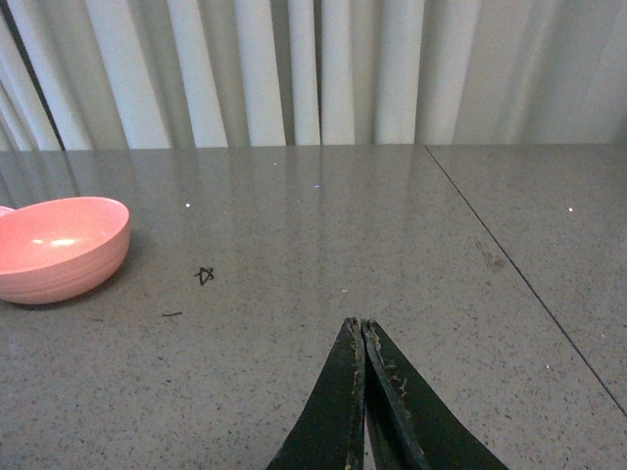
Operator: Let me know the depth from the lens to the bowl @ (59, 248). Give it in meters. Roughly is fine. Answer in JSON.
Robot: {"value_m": 0.40}
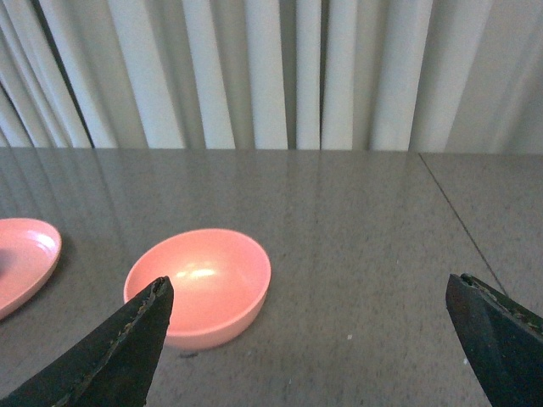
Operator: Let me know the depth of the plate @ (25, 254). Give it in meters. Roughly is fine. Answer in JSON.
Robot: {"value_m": 0.42}
